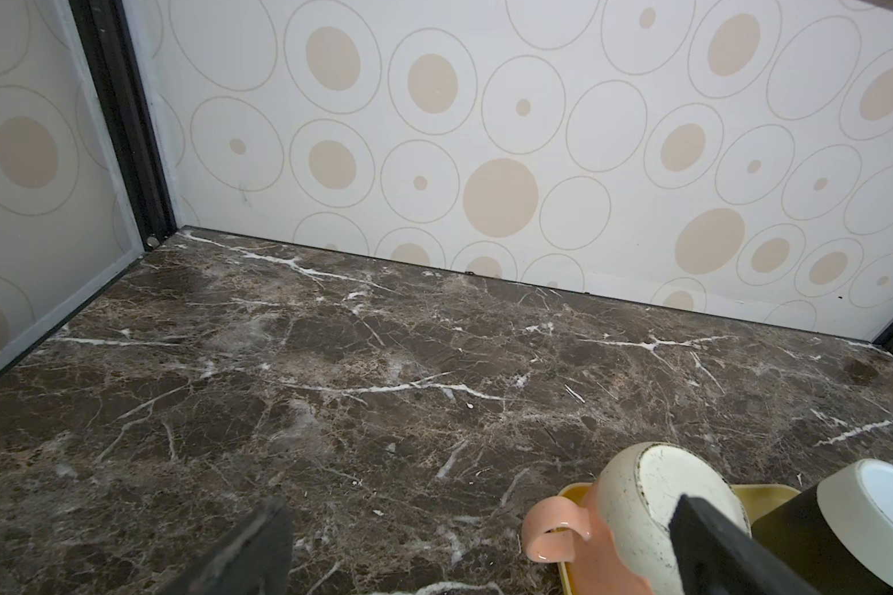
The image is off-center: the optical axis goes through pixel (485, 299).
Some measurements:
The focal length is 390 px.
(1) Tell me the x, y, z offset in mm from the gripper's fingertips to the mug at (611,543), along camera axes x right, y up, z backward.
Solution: (74, -77, -125)
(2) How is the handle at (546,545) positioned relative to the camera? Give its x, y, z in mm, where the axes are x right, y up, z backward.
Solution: (42, -146, -250)
